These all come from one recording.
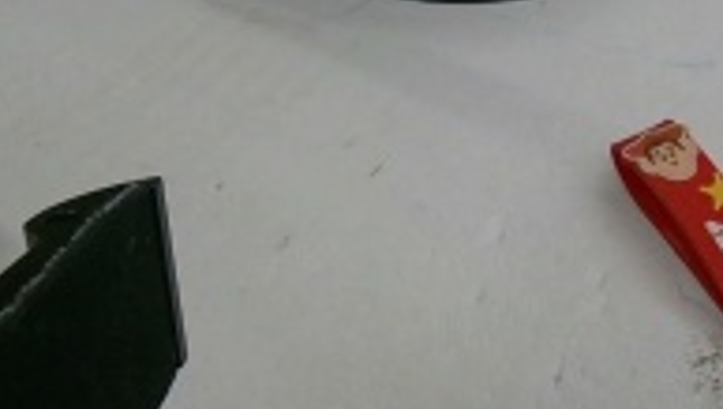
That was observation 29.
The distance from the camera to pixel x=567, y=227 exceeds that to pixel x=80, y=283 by 120 millimetres.
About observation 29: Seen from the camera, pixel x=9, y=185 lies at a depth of 252 millimetres.
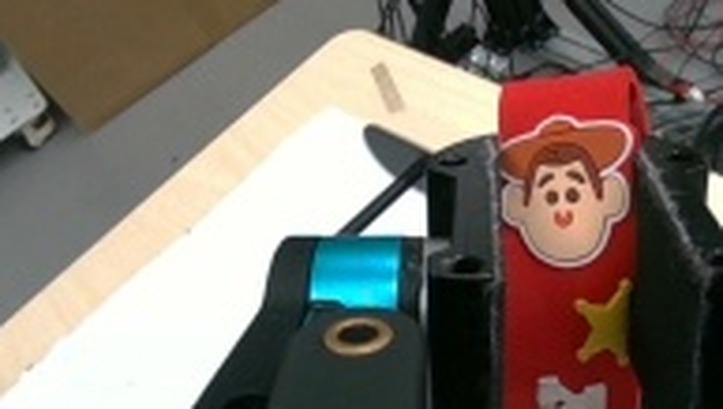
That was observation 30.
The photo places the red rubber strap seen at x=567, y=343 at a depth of 97 millimetres.
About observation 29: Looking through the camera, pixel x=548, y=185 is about 208 millimetres away.
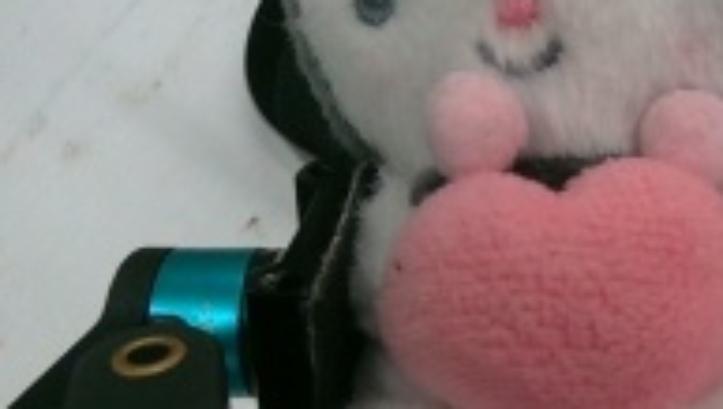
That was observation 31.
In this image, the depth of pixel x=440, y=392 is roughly 70 millimetres.
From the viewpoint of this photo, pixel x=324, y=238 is 86 millimetres away.
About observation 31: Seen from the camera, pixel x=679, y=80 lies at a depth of 71 millimetres.
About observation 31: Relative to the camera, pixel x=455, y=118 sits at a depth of 73 millimetres.
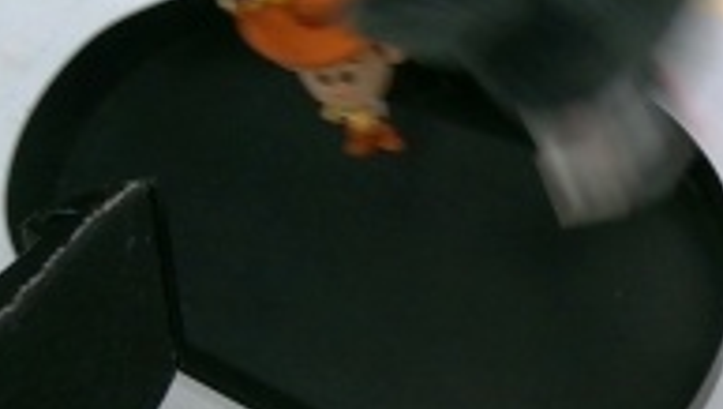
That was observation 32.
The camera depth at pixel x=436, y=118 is 329 millimetres.
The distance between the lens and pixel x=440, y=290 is 297 millimetres.
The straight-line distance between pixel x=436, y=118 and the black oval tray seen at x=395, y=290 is 73 millimetres.
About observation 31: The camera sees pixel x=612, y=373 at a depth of 63 millimetres.
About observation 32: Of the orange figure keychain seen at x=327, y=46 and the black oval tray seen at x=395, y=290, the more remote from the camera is the black oval tray.
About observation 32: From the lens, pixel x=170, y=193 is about 360 millimetres away.
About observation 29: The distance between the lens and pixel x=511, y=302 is 187 millimetres.
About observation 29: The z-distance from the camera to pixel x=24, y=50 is 302 millimetres.
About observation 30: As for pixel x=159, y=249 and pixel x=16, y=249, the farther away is pixel x=16, y=249.
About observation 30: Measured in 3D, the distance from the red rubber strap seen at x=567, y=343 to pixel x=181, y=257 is 483 millimetres.
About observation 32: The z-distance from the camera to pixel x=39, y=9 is 447 millimetres.
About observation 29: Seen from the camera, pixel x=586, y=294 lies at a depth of 183 millimetres.
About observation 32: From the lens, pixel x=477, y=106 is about 324 millimetres away.
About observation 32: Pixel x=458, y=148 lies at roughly 319 millimetres from the camera.
